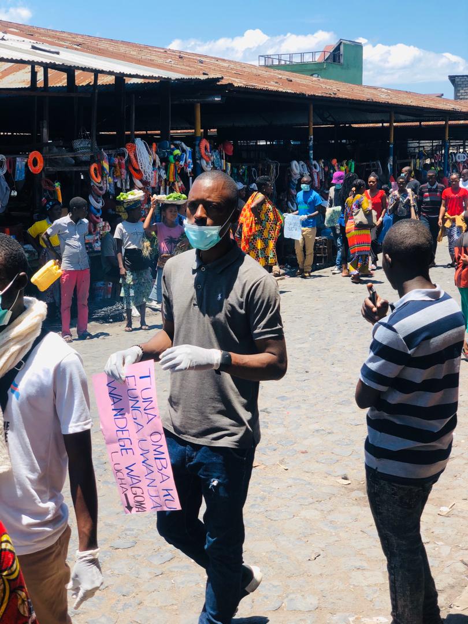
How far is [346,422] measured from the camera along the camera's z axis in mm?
6285

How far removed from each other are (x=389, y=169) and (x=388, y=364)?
1867cm

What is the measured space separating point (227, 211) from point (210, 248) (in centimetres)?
17

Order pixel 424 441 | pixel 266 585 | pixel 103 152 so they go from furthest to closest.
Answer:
pixel 103 152
pixel 266 585
pixel 424 441

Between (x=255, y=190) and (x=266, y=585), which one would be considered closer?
(x=266, y=585)

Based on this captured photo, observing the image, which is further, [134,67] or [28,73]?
[28,73]

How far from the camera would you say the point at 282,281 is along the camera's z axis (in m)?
14.3

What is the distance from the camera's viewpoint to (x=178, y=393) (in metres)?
3.12

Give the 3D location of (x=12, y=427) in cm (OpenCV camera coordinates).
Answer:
(-70, 36, 235)

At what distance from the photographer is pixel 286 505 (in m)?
4.79

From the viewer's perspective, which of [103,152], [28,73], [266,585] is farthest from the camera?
[28,73]

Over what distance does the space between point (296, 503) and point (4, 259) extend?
3.02 metres

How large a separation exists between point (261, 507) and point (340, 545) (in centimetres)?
68

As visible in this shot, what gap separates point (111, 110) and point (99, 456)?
486 inches

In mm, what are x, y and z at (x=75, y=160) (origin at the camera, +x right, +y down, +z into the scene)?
(-2491, -2391, 11773)

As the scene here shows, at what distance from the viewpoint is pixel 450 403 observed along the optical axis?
2.96 metres

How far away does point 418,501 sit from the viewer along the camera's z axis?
2953 millimetres

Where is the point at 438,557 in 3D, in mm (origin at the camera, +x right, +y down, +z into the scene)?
(1122, 1347, 4102)

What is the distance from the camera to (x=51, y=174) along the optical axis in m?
12.9

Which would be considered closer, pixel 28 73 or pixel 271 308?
pixel 271 308

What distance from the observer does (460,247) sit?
24.5 ft

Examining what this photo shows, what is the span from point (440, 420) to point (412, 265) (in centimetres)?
62

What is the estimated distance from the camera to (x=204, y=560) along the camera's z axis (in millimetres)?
3234
